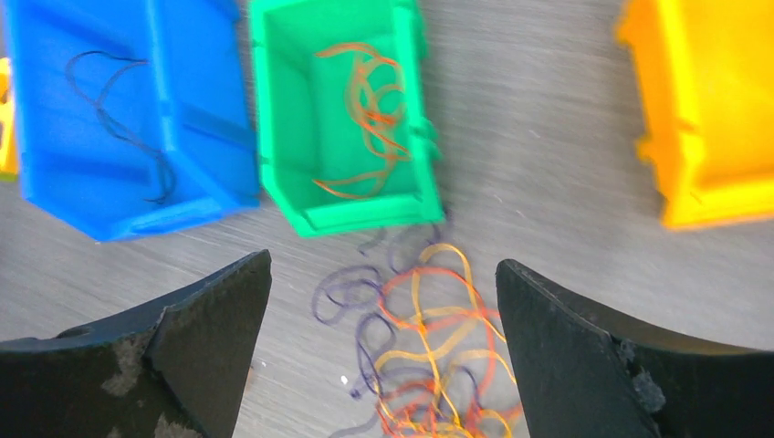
How far is it from the fingertips to the orange bin near [700, 41]? No need to be exact.
30cm

How much lateral travel brings the tool tip in line with the blue bin near [92, 178]? No need to be exact.
left by 26cm

How far in front of the tool tip does the blue bin near [92, 178] sit along the gripper's axis, ignoring sideways offset? No need to be exact.
17cm

